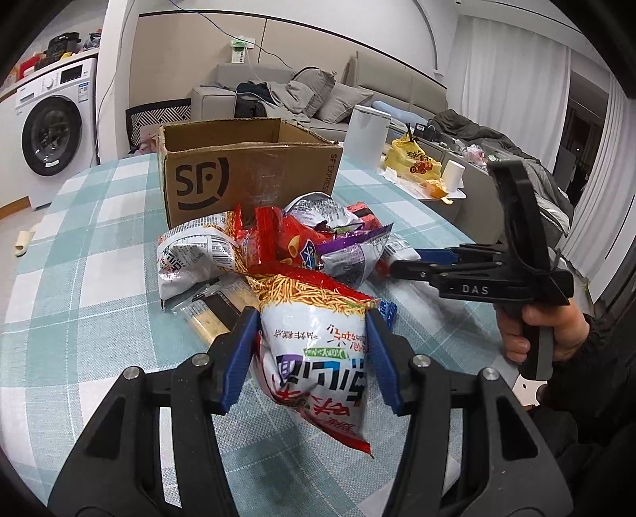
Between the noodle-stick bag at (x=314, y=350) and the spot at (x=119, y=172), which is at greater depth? The spot at (x=119, y=172)
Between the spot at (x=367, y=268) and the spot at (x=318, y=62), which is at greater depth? The spot at (x=318, y=62)
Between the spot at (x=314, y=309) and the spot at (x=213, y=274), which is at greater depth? The spot at (x=213, y=274)
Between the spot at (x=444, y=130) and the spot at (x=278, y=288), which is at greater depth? The spot at (x=444, y=130)
